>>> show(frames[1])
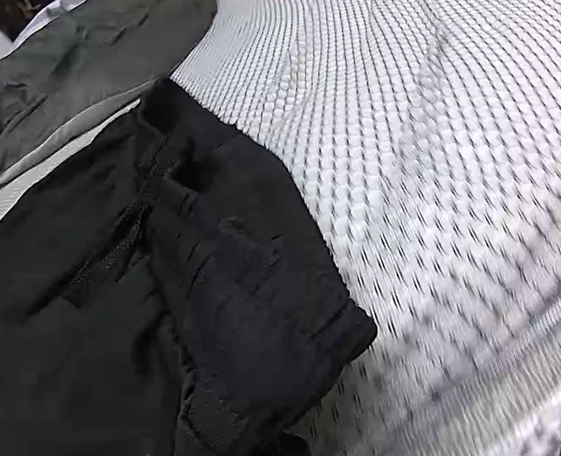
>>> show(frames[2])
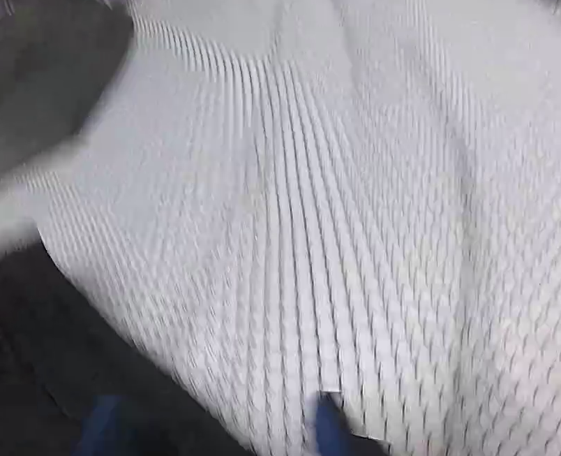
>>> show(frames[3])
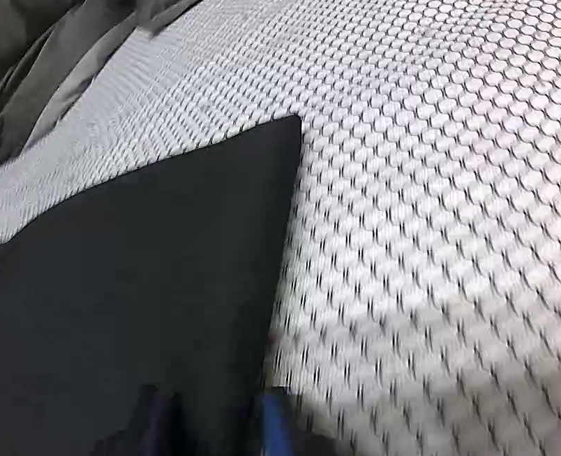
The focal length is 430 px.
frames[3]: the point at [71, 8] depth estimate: 60.3 cm
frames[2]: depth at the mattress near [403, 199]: 23.9 cm
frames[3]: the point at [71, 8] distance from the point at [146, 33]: 17.2 cm
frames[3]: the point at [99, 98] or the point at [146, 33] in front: The point at [99, 98]
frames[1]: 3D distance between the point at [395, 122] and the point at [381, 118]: 1.2 cm
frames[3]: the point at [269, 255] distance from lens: 16.9 cm
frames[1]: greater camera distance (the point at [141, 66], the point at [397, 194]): The point at [141, 66]
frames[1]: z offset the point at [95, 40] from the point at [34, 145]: 19.1 cm
